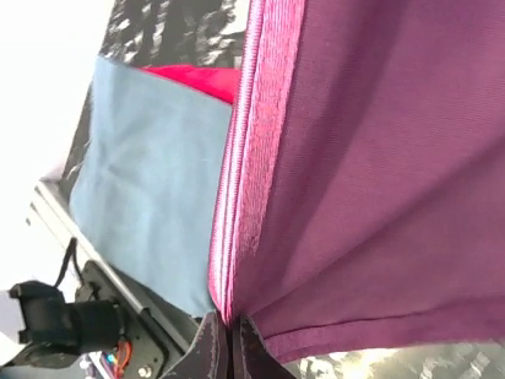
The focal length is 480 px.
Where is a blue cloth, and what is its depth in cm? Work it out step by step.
Location: (146, 189)
Opposite edges: (139, 281), (157, 77)
Size in pixels = √((157 - 139)² + (281 - 77)²) = 205 px
Physical size ≈ 20.7 cm
Distance = focal length × physical size / size in pixels = 480 × 20.7 / 205 = 48.5 cm
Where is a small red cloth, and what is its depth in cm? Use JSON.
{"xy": [220, 82], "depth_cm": 43.2}
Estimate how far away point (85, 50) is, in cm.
67.4
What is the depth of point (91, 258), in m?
0.649
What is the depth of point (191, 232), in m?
0.425
